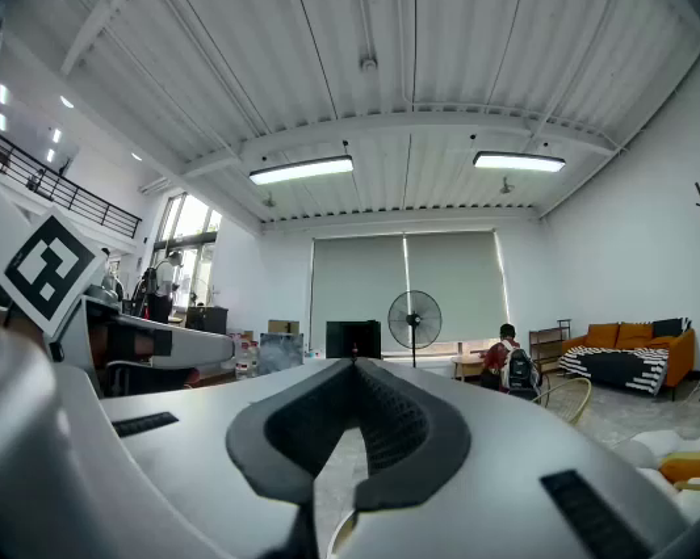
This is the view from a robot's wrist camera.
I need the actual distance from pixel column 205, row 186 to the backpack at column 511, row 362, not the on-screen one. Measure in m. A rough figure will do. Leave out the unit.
4.1

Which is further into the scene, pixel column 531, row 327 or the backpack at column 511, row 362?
pixel column 531, row 327

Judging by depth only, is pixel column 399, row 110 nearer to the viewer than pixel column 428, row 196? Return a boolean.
True

